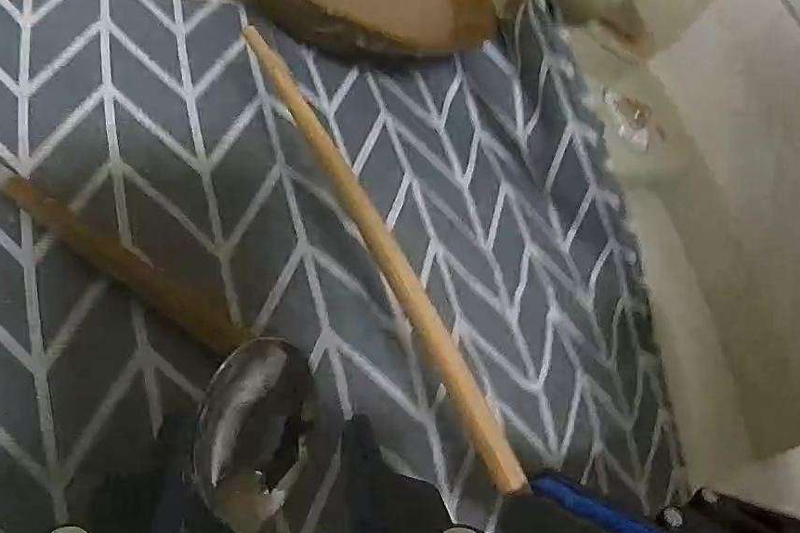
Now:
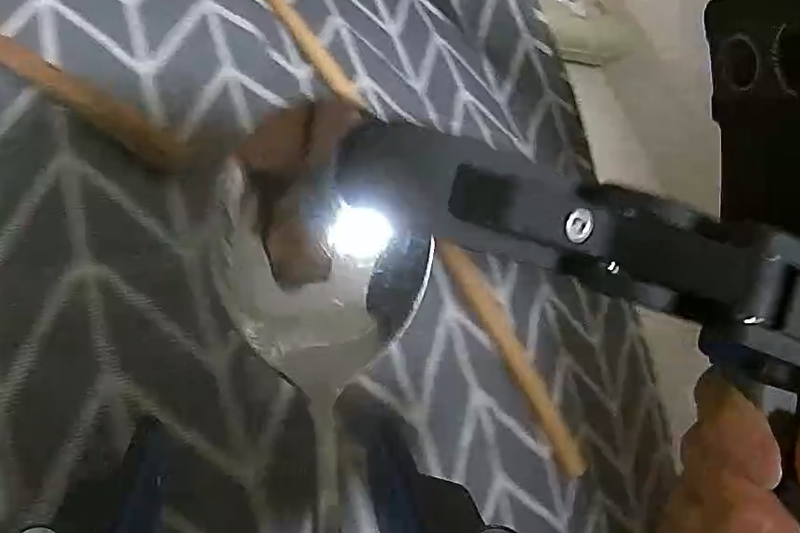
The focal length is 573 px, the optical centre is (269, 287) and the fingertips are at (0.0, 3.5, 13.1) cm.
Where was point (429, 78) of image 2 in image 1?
[496, 233]
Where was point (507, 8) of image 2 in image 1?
[577, 159]
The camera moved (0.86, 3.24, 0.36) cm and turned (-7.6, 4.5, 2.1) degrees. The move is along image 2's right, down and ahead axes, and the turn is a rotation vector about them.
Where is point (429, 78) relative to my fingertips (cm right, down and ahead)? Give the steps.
In image 1: (496, 233)
Lens distortion: too large to triangulate
Estimated depth ~ 21.5 cm
Right of the camera ~ 6.5 cm
Down from the camera ~ -8.5 cm
From the fingertips = (right, down, depth) - fingertips = (6.5, -8.5, 21.5) - (0.0, 3.5, 13.1) = (6.5, -12.0, 8.4) cm
Between the fingers? no
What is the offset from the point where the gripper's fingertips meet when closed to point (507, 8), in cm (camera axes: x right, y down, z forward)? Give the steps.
In image 1: (577, 159)
Lens distortion: too large to triangulate
Estimated depth ~ 20.6 cm
Right of the camera ~ 10.1 cm
Down from the camera ~ -11.8 cm
From the fingertips = (right, down, depth) - fingertips = (10.1, -11.8, 20.6) - (0.0, 3.5, 13.1) = (10.1, -15.3, 7.5) cm
Between the fingers? no
